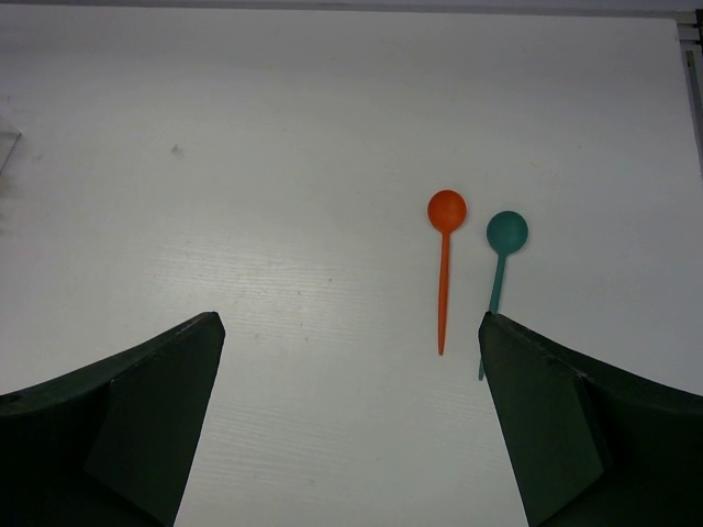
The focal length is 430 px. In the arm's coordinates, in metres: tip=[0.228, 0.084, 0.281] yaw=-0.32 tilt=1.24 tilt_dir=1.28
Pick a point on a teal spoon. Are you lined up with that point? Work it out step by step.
Teal spoon: at (506, 231)
Going straight down, the gripper lands at: (378, 393)
Offset right in the image: about 0.137 m
Offset up in the image: about 0.158 m
Image right, in the arm's axes = (cos(yaw), sin(yaw)) = (cos(-0.32), sin(-0.32)) = (0.949, -0.315)
Image up, in the arm's axes = (-sin(yaw), cos(yaw)) = (0.315, 0.949)
Move = offset right * image right + offset up * image up = 0.137 * (0.949, -0.315) + 0.158 * (0.315, 0.949) = (0.180, 0.107) m
New position = tip + move = (0.228, 0.084) + (0.180, 0.107) = (0.408, 0.191) m
Distance to move = sqrt(0.180^2 + 0.107^2) = 0.209 m
Lined up (within 0.02 m)? 0.209 >= 0.02, so no
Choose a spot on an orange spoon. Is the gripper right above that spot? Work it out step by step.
Orange spoon: at (447, 205)
Going straight down, the gripper lands at: (378, 393)
Offset right in the image: about 0.080 m
Offset up in the image: about 0.192 m
Image right, in the arm's axes = (cos(yaw), sin(yaw)) = (cos(-0.32), sin(-0.32)) = (0.949, -0.315)
Image up, in the arm's axes = (-sin(yaw), cos(yaw)) = (0.315, 0.949)
Move = offset right * image right + offset up * image up = 0.080 * (0.949, -0.315) + 0.192 * (0.315, 0.949) = (0.136, 0.157) m
New position = tip + move = (0.228, 0.084) + (0.136, 0.157) = (0.364, 0.241) m
Distance to move = sqrt(0.136^2 + 0.157^2) = 0.208 m
Lined up (within 0.02 m)? 0.208 >= 0.02, so no
